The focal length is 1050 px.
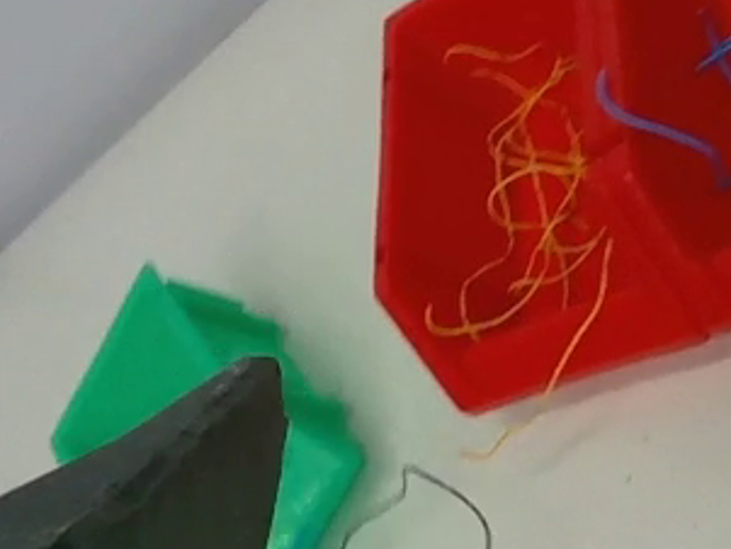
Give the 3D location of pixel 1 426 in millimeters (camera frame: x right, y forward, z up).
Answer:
(-294, 917, -124)

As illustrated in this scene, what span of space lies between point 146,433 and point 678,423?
308 mm

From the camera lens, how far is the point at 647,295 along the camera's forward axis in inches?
14.05

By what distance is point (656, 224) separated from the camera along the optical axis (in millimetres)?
337

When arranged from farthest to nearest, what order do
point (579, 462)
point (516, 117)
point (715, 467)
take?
1. point (516, 117)
2. point (579, 462)
3. point (715, 467)

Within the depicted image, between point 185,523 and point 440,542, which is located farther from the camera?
point 440,542

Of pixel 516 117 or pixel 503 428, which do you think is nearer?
pixel 503 428

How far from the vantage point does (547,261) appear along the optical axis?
0.454m

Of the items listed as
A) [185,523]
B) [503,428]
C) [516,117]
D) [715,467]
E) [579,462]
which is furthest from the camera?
[516,117]

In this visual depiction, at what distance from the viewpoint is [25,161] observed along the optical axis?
0.966m

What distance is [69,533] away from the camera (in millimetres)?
89

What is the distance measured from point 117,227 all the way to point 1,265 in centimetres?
24.3

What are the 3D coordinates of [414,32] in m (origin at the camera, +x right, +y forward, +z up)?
(0.023, 0.469, 0.108)

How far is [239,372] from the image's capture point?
0.135 meters

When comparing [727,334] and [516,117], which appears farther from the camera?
[516,117]

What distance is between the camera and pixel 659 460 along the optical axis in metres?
0.388

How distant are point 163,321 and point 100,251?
294 millimetres

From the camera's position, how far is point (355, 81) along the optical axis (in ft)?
2.132

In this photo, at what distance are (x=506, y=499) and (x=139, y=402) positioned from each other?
25.5 centimetres

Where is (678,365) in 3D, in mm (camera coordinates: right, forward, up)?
(121, 394, -35)

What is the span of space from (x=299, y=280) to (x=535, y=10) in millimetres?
242

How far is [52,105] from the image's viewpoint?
2.966ft

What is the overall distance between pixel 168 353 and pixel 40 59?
1.161ft
